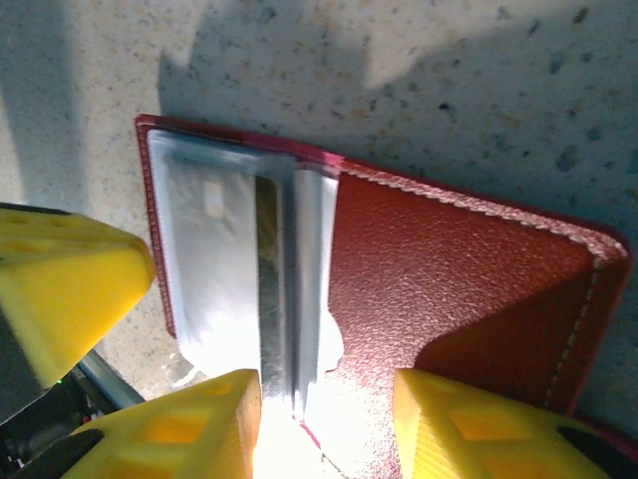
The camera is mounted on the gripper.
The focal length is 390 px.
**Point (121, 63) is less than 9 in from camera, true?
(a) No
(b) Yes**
b

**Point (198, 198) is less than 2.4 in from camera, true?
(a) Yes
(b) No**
b

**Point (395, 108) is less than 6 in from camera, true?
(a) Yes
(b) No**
a

